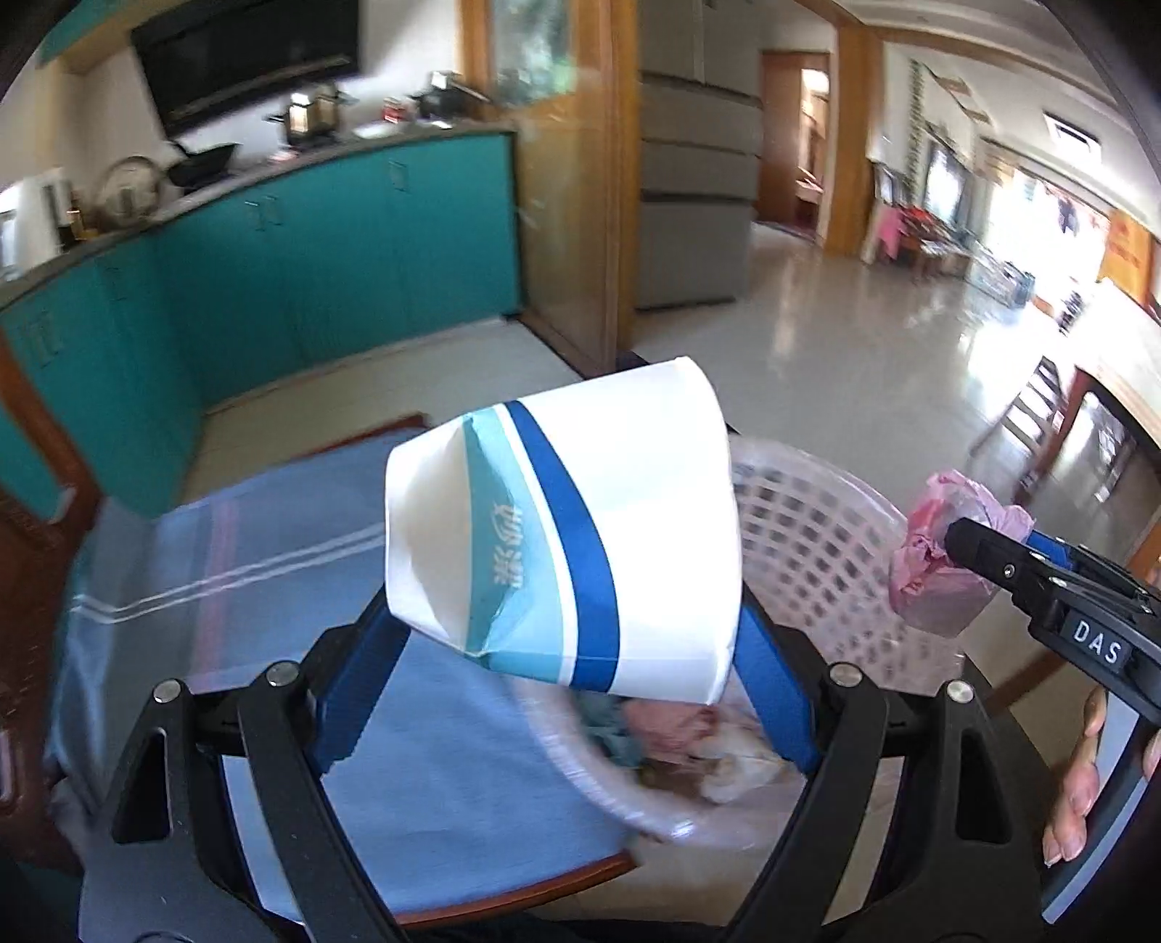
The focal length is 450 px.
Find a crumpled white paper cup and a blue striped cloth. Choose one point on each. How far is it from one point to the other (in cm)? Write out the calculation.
Crumpled white paper cup: at (574, 537), depth: about 9.9 cm
Blue striped cloth: at (255, 581), depth: about 28.5 cm
Difference in the image plane: about 25.7 cm
Depth difference = 28.5 - 9.9 = 18.6 cm
Total distance = sqrt(difference in the image plane^2 + depth difference^2) = sqrt(25.7^2 + 18.6^2) = 31.7 cm
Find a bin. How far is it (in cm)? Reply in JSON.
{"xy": [813, 530], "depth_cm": 31.9}
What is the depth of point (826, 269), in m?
2.650
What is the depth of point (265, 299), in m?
1.191
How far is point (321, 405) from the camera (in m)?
1.309
